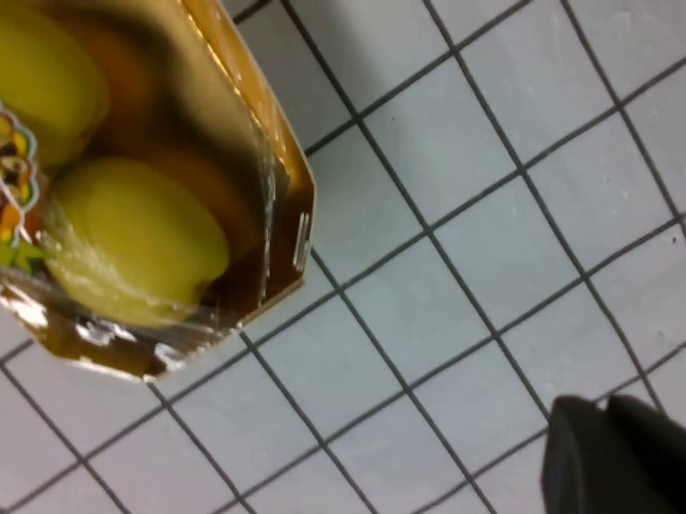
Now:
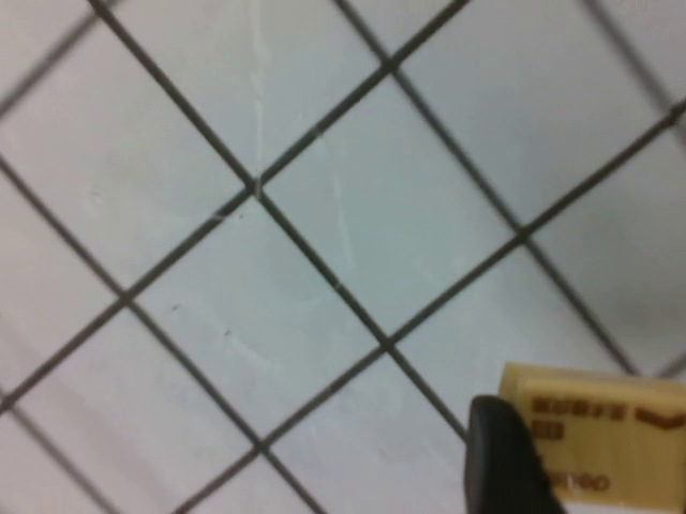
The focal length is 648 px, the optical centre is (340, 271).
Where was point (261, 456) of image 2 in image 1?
out of view
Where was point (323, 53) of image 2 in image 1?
out of view
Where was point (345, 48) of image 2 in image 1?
out of view
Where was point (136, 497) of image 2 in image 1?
out of view
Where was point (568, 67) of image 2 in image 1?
out of view
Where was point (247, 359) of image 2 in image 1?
out of view
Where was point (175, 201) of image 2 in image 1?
out of view
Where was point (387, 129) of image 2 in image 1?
out of view
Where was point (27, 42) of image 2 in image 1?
out of view
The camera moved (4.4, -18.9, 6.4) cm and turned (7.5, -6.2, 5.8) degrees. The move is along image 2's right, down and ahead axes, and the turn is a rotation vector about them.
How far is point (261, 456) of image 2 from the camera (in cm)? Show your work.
Match in image 1: out of view, so can't triangulate
Depth: about 16.1 cm
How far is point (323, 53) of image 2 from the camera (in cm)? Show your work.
Match in image 1: out of view, so can't triangulate
Depth: about 14.6 cm
